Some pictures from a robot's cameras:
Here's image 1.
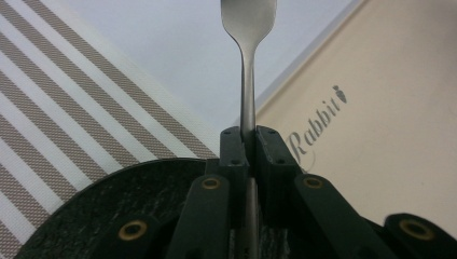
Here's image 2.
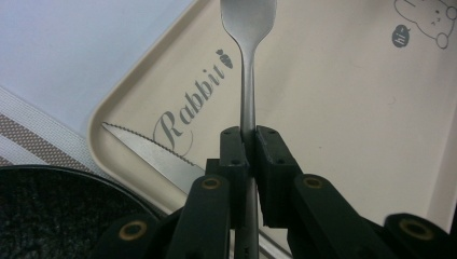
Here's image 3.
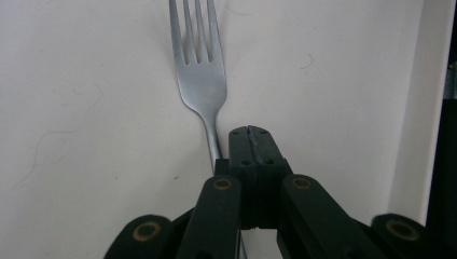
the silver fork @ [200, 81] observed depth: 11.9 cm
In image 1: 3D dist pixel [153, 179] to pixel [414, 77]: 29.0 cm
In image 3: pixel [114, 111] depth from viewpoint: 11.1 cm
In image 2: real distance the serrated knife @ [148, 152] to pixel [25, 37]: 13.6 cm
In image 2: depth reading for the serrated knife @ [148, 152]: 16.8 cm
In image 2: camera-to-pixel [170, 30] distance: 19.3 cm
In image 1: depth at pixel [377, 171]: 21.1 cm
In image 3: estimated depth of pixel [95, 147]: 10.6 cm
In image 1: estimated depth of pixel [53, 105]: 19.5 cm
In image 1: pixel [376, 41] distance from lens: 26.8 cm
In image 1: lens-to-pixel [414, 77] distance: 25.7 cm
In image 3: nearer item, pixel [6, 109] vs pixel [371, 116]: pixel [6, 109]
